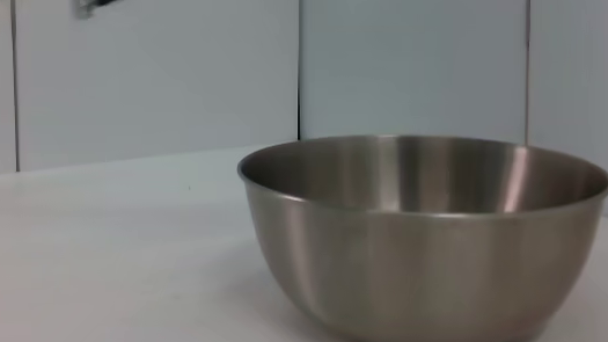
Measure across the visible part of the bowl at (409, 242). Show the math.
Actual size ≈ 17.7 cm
Opposite edges: (259, 242), (592, 242)
Size in the image = 592 − 259 = 333 px
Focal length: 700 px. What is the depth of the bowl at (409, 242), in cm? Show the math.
Distance from the camera = focal length × actual size / size in the image = 700 × 17.7 / 333 = 37.2 cm
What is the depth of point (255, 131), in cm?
99.2
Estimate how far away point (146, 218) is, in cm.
65.3
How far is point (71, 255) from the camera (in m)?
0.556
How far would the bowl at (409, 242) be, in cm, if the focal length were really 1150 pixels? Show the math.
Distance from the camera = focal length × actual size / size in the image = 1150 × 17.7 / 333 = 61.1 cm
